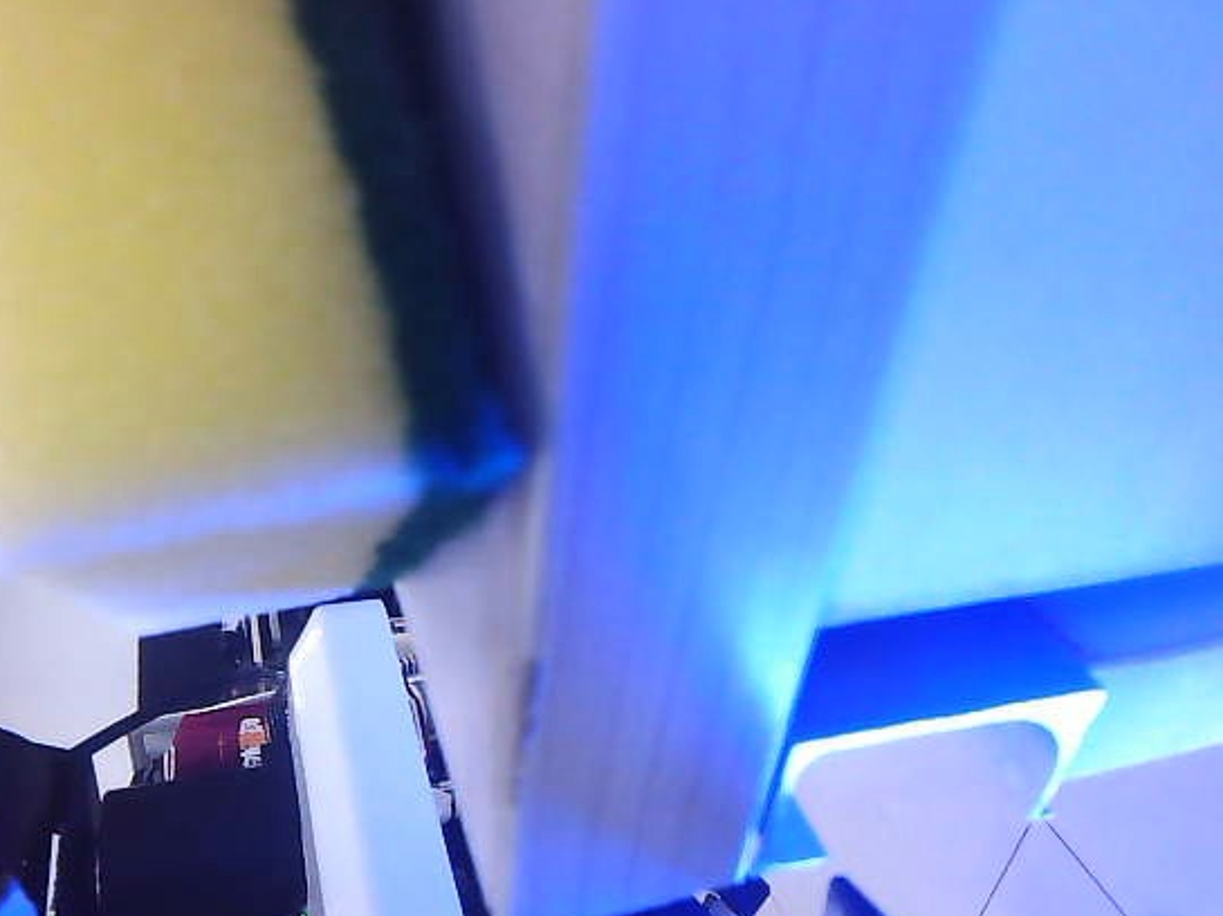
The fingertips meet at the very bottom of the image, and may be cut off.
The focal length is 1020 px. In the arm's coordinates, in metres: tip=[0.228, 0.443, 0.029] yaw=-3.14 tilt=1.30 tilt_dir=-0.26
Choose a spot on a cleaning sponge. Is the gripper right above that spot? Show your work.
Cleaning sponge: at (160, 279)
Going straight down, the gripper lands at: (693, 830)
Error right in the image ~ 0.015 m (as if seen from straight overhead; perspective puts the point's pixel left of the landing spot)
Error up in the image ~ 0.057 m
Image right, in the arm's axes = (cos(yaw), sin(yaw)) = (cos(-3.14), sin(-3.14)) = (-1.000, -0.002)
Image up, in the arm's axes = (-sin(yaw), cos(yaw)) = (0.002, -1.000)
Move = error right * image right + error up * image up = 0.015 * (-1.000, -0.002) + 0.057 * (0.002, -1.000) = (-0.015, -0.057) m
Goal = tip + move = (0.228, 0.443) + (-0.015, -0.057) = (0.213, 0.386) m
Length of the move = sqrt((-0.015)**2 + (-0.057)**2) = 0.059 m
Lined up (within 0.02 m)? 0.059 >= 0.02, so no
